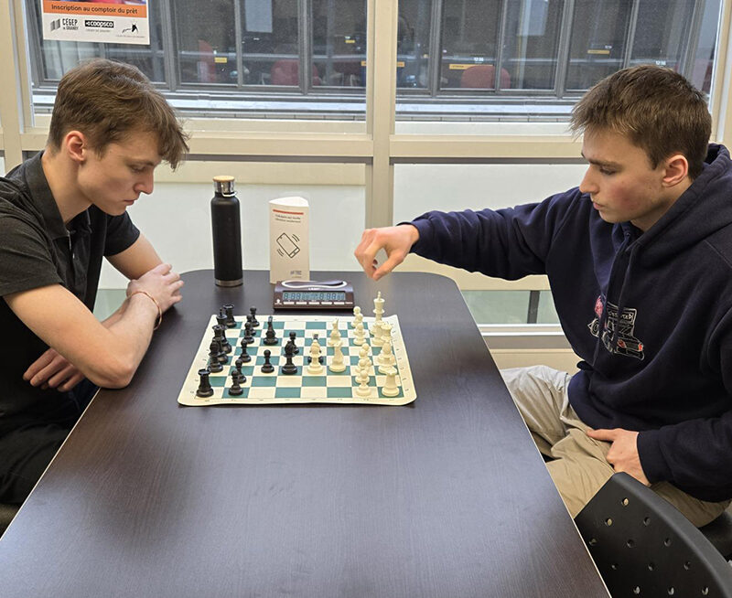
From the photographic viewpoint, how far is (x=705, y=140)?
1.38m

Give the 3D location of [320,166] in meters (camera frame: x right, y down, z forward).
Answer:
(-0.17, -0.50, 2.61)

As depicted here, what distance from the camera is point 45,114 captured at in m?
2.46

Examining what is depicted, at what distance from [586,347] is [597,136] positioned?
50 centimetres

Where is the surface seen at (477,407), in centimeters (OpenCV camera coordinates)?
(20, 19, 122)

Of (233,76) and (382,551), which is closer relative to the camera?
(382,551)

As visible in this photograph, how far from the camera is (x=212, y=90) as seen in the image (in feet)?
8.20

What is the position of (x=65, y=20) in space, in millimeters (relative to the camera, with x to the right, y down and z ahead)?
(-1012, -938, 2330)

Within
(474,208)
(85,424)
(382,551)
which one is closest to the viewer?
(382,551)

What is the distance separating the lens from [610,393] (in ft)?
4.84

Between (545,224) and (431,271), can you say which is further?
(431,271)

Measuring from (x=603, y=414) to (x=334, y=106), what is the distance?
154 centimetres

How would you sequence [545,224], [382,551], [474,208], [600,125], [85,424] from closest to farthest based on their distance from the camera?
[382,551]
[85,424]
[600,125]
[545,224]
[474,208]

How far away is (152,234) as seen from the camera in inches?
111

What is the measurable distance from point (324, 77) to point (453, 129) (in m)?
0.51

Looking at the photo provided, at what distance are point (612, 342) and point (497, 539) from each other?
0.73m

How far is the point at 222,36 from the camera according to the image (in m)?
2.44

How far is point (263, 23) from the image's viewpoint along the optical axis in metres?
2.42

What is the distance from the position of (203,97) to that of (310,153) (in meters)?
0.45

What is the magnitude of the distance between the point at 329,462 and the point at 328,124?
1729 mm

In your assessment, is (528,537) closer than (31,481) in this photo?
Yes

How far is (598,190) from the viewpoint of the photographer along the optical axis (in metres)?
1.42

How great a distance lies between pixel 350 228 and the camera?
109 inches
